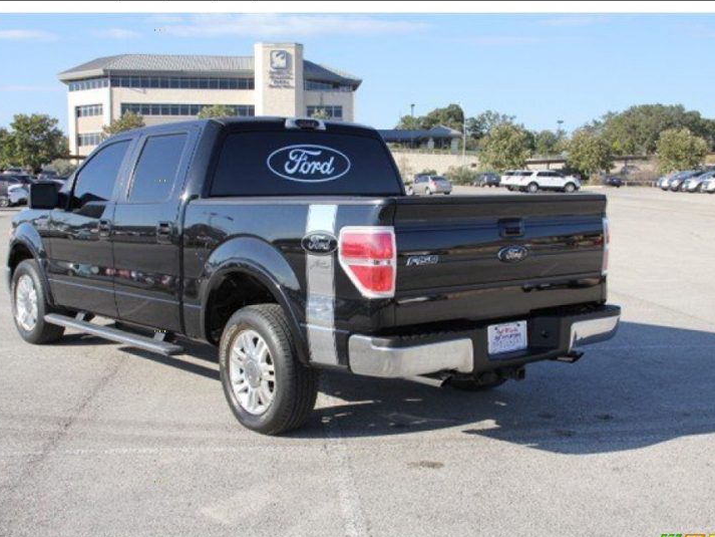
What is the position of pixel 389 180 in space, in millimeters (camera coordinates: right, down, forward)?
(268, -736, 6988)

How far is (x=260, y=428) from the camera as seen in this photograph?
17.8 ft

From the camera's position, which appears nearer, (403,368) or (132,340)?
(403,368)

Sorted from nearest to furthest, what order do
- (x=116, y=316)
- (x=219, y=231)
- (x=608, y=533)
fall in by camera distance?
(x=608, y=533) → (x=219, y=231) → (x=116, y=316)

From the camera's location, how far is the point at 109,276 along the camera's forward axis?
685cm

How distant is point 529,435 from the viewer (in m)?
5.55

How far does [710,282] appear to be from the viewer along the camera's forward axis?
1307 cm

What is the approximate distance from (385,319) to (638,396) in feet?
9.22

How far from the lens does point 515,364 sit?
5.23m

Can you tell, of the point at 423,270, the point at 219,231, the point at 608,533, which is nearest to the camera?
the point at 608,533

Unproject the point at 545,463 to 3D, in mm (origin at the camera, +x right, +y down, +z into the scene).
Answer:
(1124, 1166, 5000)

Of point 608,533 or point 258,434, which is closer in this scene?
point 608,533

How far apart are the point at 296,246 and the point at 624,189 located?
233 feet

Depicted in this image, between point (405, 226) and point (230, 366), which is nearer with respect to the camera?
point (405, 226)

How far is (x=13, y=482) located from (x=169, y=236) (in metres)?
2.06

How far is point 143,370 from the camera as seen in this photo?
7.36 m

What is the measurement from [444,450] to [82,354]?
424 cm

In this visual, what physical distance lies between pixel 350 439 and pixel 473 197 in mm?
1761

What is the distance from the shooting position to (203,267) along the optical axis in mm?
5732

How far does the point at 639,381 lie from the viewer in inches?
273

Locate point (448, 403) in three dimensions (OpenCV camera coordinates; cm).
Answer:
(70, 102, 636)

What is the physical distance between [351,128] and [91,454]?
10.7 feet

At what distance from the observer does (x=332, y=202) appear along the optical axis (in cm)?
478
